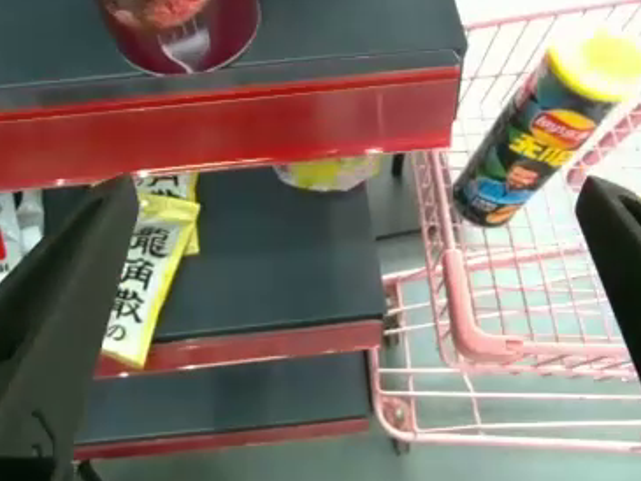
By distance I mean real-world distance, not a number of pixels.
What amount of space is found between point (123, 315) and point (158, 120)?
0.405 meters

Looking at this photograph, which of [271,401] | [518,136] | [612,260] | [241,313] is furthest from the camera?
[271,401]

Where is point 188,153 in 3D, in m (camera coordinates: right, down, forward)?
(-0.059, -0.039, 0.255)

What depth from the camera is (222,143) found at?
9.97 inches

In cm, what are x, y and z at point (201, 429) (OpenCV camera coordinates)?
(-19.5, 30.6, 94.5)

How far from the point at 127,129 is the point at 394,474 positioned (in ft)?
3.106

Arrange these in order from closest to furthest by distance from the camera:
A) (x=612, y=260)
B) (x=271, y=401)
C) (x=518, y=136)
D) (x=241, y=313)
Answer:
1. (x=612, y=260)
2. (x=518, y=136)
3. (x=241, y=313)
4. (x=271, y=401)

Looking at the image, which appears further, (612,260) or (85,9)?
(85,9)

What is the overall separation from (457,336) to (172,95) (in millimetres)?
262

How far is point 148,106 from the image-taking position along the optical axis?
23.6 centimetres

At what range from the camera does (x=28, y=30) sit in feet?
0.811

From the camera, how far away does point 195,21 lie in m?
0.207

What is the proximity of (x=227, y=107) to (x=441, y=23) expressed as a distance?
0.326ft

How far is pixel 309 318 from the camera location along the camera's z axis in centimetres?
62.0

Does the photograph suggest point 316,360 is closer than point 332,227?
No

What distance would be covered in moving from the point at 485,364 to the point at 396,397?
23.13 inches

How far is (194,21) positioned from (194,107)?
41 mm

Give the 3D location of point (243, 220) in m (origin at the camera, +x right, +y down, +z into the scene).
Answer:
(-0.090, -0.024, 0.664)

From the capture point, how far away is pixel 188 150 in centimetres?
25.4

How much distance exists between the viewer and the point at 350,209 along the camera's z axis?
669mm

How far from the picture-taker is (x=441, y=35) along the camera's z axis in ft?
0.796

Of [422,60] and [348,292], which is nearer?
[422,60]

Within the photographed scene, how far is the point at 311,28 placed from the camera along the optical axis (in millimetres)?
242
